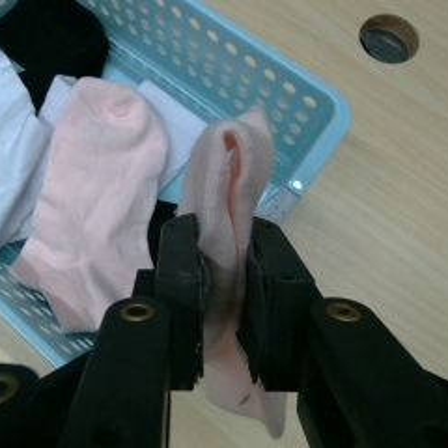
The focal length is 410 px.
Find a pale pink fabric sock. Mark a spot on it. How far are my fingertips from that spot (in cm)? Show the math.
Where the fingertips would meet: at (214, 247), depth ≈ 11.2 cm
Pale pink fabric sock: at (84, 251), depth ≈ 25.8 cm
Ahead = object depth - fingertip depth = 25.8 - 11.2 = 14.6 cm
Right of the fingertips ≈ -7.1 cm
Down from the fingertips ≈ 1.1 cm
Distance = √(ahead² + right² + down²) = √(14.6² + (-7.1)² + 1.1²) = 16.3 cm
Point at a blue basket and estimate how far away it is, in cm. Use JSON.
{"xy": [182, 47], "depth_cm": 29.0}
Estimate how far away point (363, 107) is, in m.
0.321
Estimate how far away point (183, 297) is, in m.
0.077
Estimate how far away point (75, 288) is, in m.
0.246
